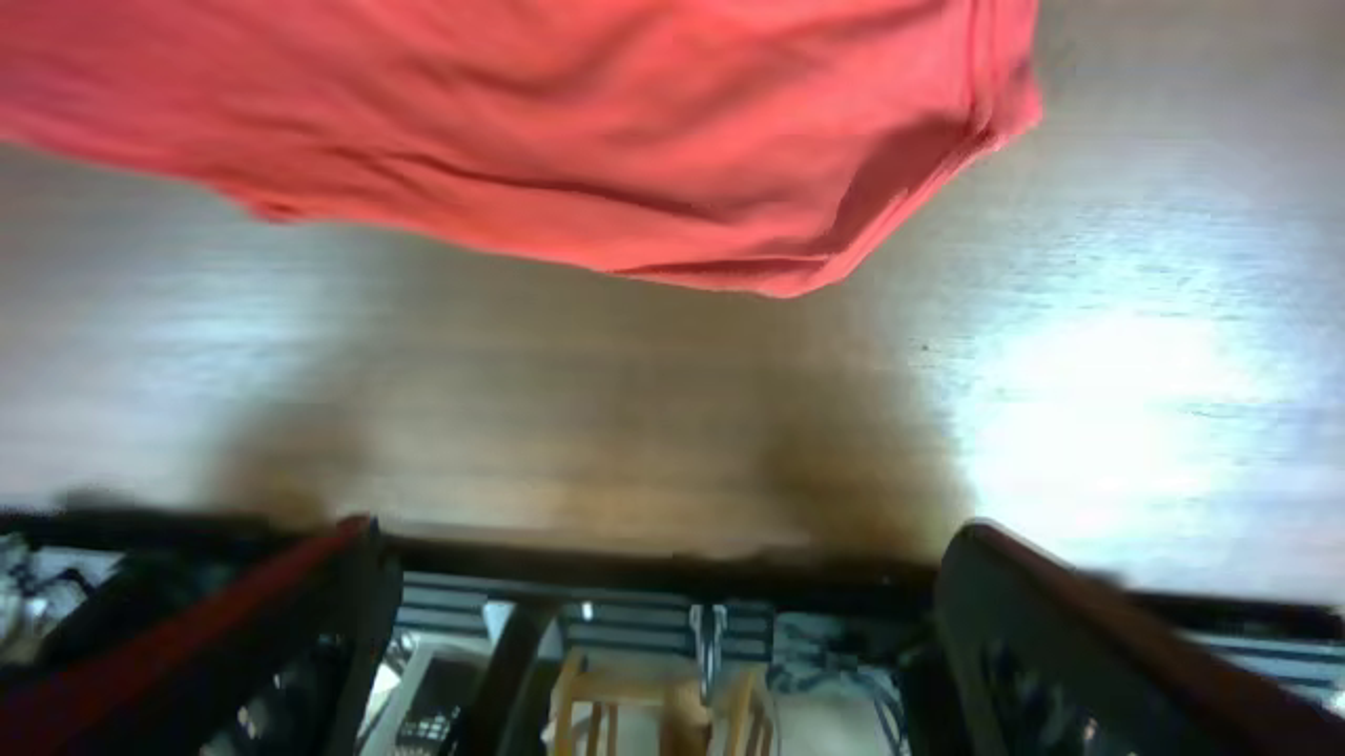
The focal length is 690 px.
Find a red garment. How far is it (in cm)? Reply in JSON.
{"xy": [698, 143], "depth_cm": 27.5}
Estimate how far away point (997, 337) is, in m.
0.30
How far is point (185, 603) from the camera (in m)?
0.43
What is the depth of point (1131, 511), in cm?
34.2
